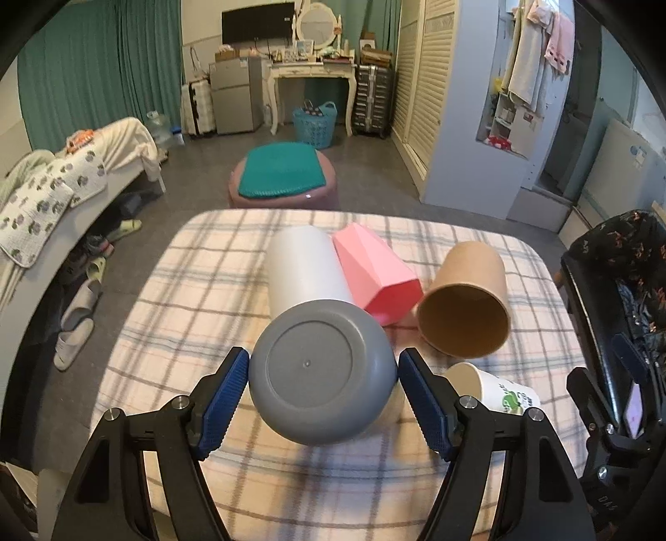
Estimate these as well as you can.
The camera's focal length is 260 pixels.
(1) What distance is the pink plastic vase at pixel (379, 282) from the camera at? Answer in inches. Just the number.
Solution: 8
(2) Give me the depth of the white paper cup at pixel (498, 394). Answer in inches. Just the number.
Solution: 5
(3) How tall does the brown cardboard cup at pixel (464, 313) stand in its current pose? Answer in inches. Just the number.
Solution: 3
